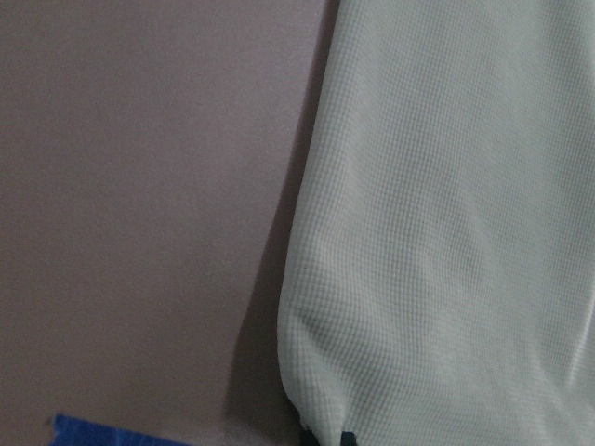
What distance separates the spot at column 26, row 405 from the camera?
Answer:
0.123 m
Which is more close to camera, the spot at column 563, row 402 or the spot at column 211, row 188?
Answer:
the spot at column 211, row 188
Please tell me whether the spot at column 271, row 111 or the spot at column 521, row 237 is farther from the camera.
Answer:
the spot at column 521, row 237
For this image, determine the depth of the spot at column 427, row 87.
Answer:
0.202 m
